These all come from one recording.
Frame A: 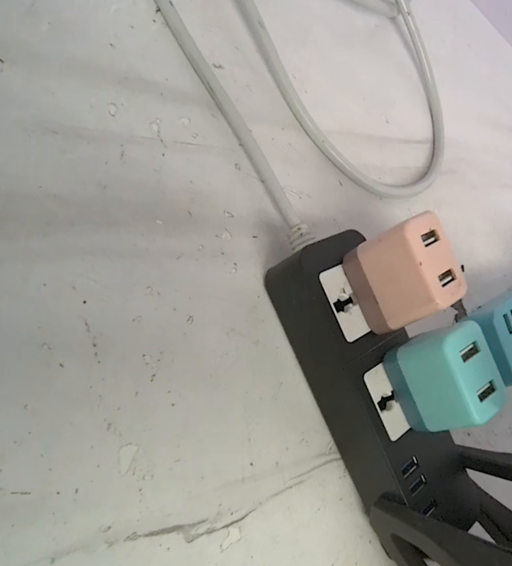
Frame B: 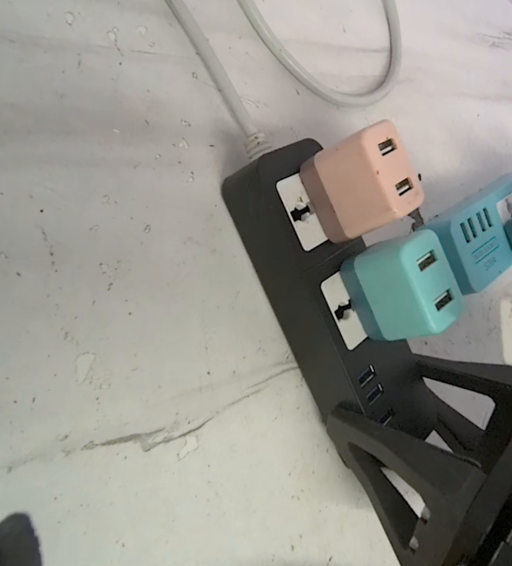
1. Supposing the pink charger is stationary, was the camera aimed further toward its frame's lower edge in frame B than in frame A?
Yes
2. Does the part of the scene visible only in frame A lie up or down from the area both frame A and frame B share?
Up
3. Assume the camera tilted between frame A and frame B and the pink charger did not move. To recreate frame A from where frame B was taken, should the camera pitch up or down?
Up
